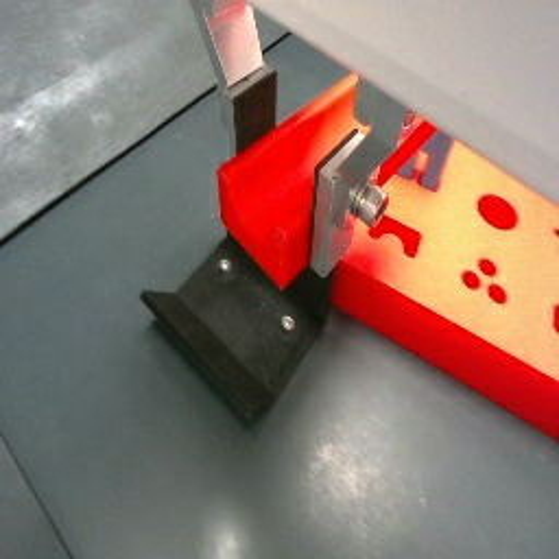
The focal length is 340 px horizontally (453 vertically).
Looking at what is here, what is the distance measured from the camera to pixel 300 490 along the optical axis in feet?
0.801

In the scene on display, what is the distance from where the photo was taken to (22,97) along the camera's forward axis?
1.165 feet

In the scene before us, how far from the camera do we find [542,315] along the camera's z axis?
0.257m

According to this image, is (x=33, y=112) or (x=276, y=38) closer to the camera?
(x=33, y=112)

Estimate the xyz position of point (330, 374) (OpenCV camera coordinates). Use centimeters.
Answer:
(4.8, 6.0, 28.6)

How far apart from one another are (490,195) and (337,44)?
1.011 ft

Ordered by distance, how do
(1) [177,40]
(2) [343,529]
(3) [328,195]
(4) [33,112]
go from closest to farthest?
(3) [328,195], (2) [343,529], (4) [33,112], (1) [177,40]

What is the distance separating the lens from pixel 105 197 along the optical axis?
38.0 centimetres

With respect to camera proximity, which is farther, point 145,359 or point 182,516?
point 145,359

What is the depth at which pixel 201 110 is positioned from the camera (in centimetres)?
46.1

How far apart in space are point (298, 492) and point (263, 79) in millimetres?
205

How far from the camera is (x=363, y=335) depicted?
0.304 m

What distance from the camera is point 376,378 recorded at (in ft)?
0.934

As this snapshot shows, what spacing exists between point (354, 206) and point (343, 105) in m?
0.067

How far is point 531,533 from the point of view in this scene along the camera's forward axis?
23.3 cm

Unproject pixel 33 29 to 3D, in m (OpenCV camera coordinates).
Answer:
(-0.258, -0.202, 0.364)

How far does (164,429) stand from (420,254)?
231 millimetres

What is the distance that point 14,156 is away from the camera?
34.8 centimetres

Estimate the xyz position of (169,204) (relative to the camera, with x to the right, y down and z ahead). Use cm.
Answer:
(-11.5, -6.2, 37.6)

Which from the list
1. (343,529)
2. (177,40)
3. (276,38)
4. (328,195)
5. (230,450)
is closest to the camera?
(328,195)

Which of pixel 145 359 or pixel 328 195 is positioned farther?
pixel 145 359

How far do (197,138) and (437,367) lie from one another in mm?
335

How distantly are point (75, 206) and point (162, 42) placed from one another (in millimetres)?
198
